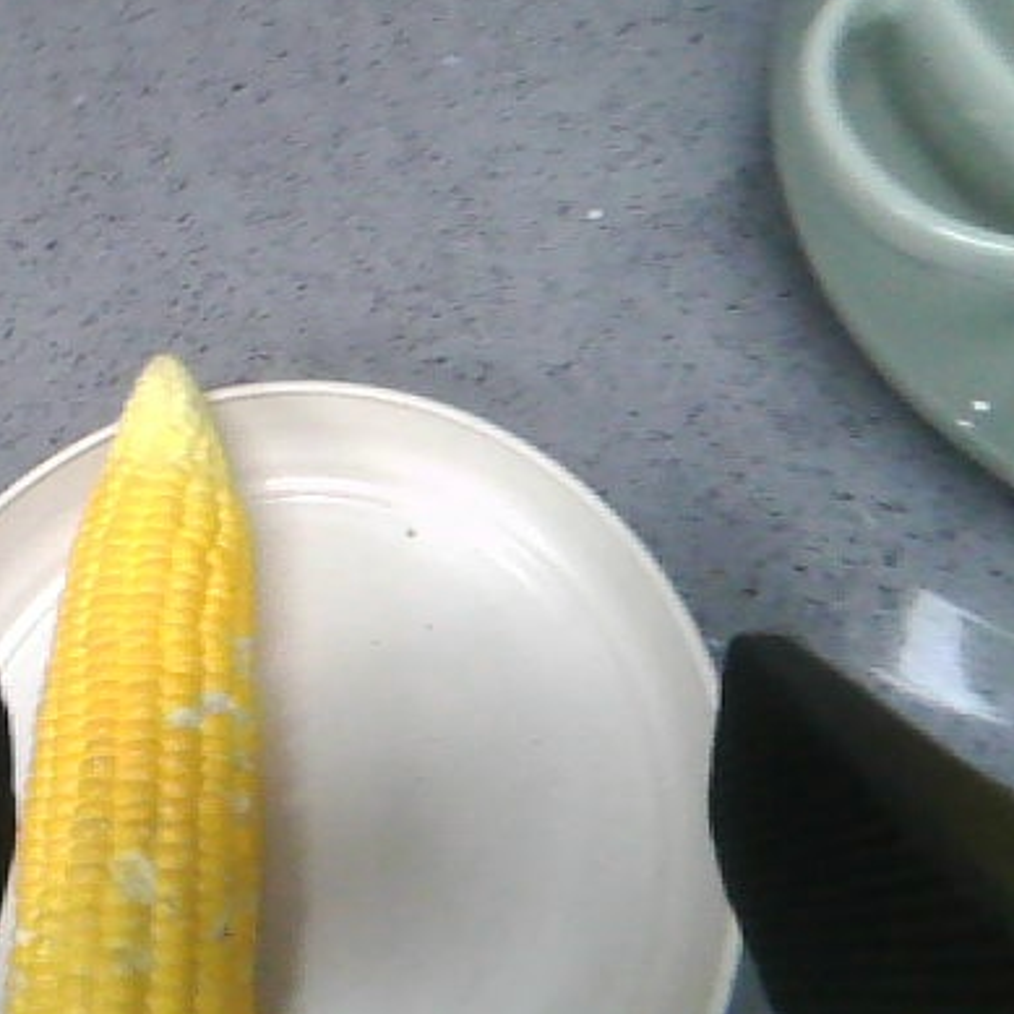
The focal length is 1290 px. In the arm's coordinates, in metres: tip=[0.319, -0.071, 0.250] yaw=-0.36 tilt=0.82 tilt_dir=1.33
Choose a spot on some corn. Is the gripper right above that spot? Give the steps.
Corn: at (139, 827)
Going straight down, the gripper lands at: (444, 877)
Error right in the picture ≈ -0.055 m
Error up in the picture ≈ 0.005 m
Picture right, in the arm's axes = (cos(yaw), sin(yaw)) = (cos(-0.36), sin(-0.36)) = (0.936, -0.352)
Picture up, in the arm's axes = (-sin(yaw), cos(yaw)) = (0.352, 0.936)
Move = error right × picture right + error up × picture up = -0.055 × (0.936, -0.352) + 0.005 × (0.352, 0.936) = (-0.050, 0.024) m
Target = tip + move = (0.319, -0.071) + (-0.050, 0.024) = (0.269, -0.047) m
Distance to move = √((-0.050)² + 0.024²) = 0.055 m
Lined up (within 0.02 m)? 0.055 ≥ 0.02, so no
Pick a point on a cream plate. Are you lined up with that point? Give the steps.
Cream plate: at (499, 913)
Going straight down, the gripper lands at: (444, 877)
Error right in the picture ≈ 0.011 m
Error up in the picture ≈ -0.007 m
Picture right, in the arm's axes = (cos(yaw), sin(yaw)) = (cos(-0.36), sin(-0.36)) = (0.936, -0.352)
Picture up, in the arm's axes = (-sin(yaw), cos(yaw)) = (0.352, 0.936)
Move = error right × picture right + error up × picture up = 0.011 × (0.936, -0.352) + (-0.007) × (0.352, 0.936) = (0.008, -0.010) m
Target = tip + move = (0.319, -0.071) + (0.008, -0.010) = (0.327, -0.081) m
Distance to move = √(0.008² + (-0.010)²) = 0.013 m
Lined up (within 0.02 m)? 0.013 < 0.02, so yes
